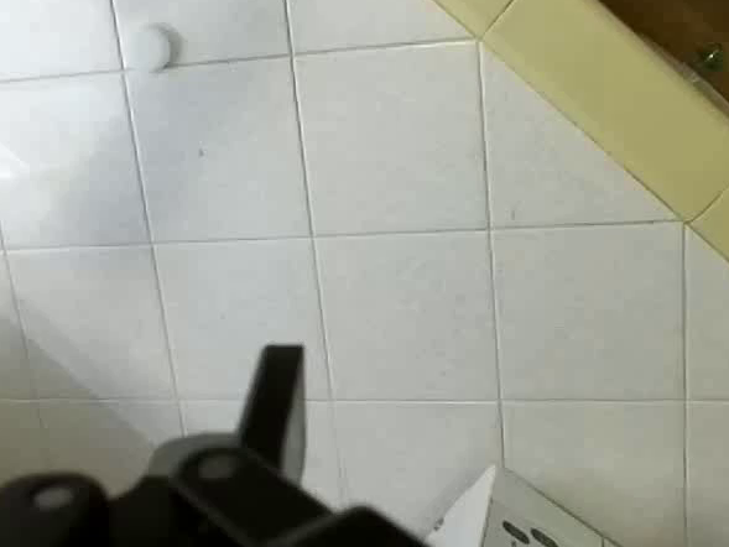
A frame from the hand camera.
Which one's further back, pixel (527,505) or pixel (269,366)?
pixel (527,505)

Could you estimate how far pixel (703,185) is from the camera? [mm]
489

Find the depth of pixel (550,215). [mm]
515

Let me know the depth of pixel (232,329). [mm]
585

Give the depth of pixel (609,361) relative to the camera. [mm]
532

